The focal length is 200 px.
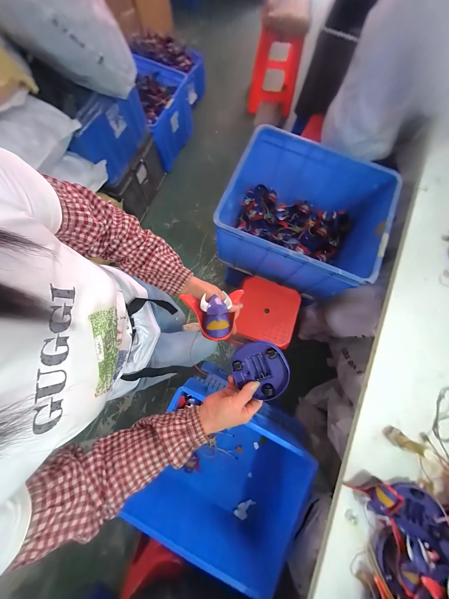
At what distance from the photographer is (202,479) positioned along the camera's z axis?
78.6 centimetres

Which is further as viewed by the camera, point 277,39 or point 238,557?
point 277,39

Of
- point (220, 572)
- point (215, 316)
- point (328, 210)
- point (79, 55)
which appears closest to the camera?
point (215, 316)

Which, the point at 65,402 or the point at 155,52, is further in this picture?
the point at 155,52

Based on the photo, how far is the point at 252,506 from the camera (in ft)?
2.605

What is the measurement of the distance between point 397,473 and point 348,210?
0.991 metres

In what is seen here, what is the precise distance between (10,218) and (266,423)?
964mm

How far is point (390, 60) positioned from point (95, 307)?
1.218m

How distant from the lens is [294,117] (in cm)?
129.6

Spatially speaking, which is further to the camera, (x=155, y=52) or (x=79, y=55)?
(x=155, y=52)

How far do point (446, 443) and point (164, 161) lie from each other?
6.284 feet

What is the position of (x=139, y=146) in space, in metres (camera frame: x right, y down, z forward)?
(-0.496, -0.889, 1.144)

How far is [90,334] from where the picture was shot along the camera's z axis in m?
0.240

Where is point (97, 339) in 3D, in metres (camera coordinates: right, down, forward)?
(-0.161, 0.051, 0.250)

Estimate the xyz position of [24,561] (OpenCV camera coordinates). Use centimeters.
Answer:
(-21.7, 28.4, 21.3)

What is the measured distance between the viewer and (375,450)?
21.03 inches

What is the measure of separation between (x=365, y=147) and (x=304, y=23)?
1.000m

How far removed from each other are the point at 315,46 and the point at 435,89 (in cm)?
61.8

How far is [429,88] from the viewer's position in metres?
0.725

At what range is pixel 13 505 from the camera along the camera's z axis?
0.195m

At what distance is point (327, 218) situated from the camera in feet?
3.302

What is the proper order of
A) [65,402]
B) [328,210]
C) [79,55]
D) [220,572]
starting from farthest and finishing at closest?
[328,210]
[79,55]
[220,572]
[65,402]

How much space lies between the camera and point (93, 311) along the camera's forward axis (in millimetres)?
244
